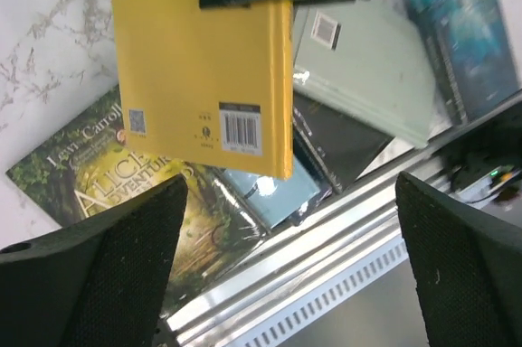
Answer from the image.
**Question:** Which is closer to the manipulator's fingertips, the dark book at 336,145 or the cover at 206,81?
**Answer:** the cover

